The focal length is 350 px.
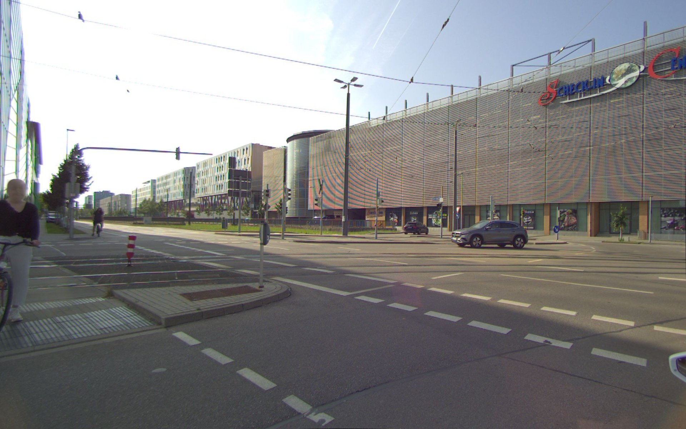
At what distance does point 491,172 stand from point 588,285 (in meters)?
52.6

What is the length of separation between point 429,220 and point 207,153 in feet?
159

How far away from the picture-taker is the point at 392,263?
10.9 meters

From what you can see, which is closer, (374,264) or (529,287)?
(529,287)

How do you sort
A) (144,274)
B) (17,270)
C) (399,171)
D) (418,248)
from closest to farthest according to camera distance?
(17,270) → (144,274) → (418,248) → (399,171)

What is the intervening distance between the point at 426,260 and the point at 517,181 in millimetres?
47998

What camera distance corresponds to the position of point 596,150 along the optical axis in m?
46.0

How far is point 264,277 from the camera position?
26.3 ft

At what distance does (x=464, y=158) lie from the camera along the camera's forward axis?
59931 mm

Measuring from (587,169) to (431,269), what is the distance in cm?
4764

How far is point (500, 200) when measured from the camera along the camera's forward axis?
182 ft

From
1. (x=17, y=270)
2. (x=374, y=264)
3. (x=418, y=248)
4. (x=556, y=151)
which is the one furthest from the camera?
(x=556, y=151)

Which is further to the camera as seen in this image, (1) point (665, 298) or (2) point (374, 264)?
(2) point (374, 264)

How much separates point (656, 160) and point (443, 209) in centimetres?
2967

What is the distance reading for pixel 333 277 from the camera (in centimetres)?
800

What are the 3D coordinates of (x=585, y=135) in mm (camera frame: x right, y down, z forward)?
(31536, -10335, 46205)

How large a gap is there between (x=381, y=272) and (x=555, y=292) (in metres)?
3.90

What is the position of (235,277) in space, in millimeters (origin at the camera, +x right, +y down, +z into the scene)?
(-2428, 1285, 7775)

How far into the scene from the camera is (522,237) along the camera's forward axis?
20702 millimetres

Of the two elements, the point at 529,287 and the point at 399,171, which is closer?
the point at 529,287

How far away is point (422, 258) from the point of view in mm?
12315

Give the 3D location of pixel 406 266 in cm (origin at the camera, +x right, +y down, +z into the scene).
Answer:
(173, 135, 1007)

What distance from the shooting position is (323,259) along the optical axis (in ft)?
38.0
